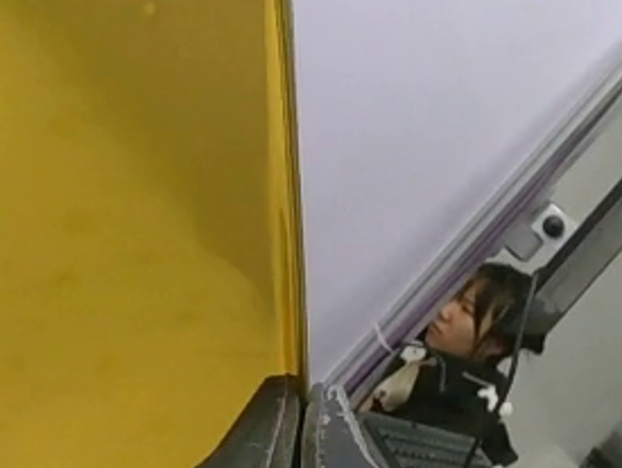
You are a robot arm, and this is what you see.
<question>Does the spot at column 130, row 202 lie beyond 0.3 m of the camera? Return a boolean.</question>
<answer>False</answer>
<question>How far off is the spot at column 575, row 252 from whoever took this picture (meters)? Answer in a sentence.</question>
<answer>The spot at column 575, row 252 sits 0.801 m from the camera.</answer>
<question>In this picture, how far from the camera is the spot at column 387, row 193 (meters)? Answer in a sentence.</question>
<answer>Relative to the camera, the spot at column 387, row 193 sits at a depth of 0.893 m.</answer>
